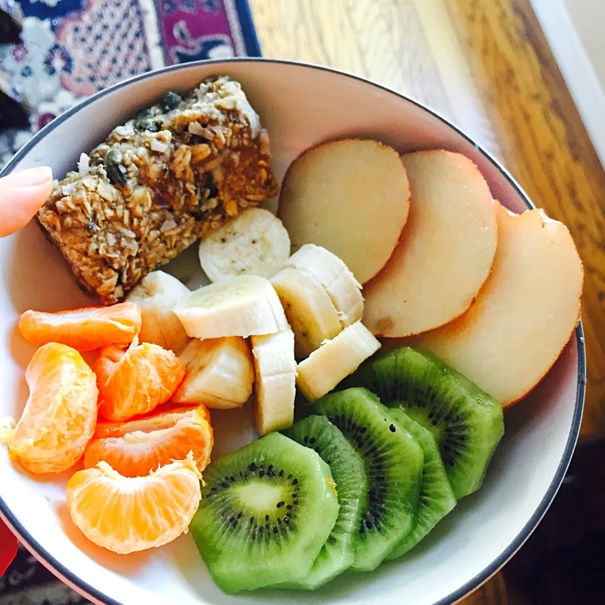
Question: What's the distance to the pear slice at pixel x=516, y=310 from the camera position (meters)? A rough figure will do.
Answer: approximately 0.29 m

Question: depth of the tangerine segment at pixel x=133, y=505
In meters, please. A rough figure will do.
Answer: approximately 0.25 m

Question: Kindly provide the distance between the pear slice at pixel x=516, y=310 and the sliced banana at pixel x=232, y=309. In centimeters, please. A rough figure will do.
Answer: approximately 9 cm

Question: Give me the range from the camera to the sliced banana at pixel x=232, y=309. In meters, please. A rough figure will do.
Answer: approximately 0.28 m

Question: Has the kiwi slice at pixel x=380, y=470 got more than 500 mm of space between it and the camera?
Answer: no

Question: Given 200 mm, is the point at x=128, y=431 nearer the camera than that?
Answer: no

